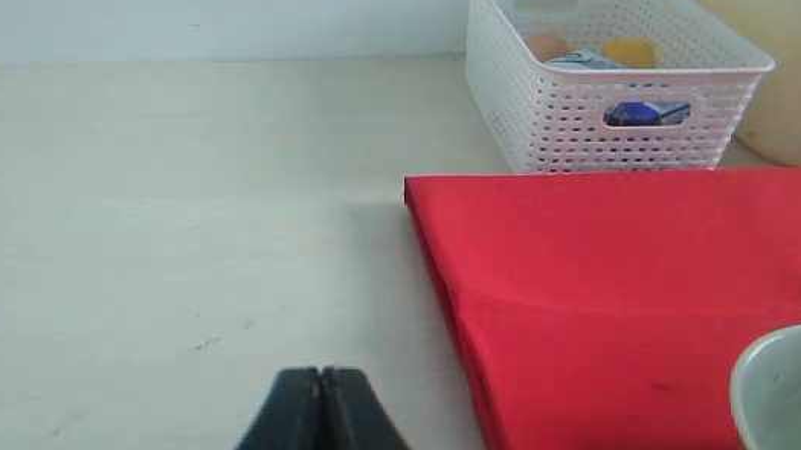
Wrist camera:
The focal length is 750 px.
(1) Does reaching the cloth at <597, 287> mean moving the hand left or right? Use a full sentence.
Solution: Aligning the TCP with the cloth at <597, 287> requires a shift to the right.
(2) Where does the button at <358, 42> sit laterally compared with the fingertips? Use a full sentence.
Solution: There isn't a button in this view.
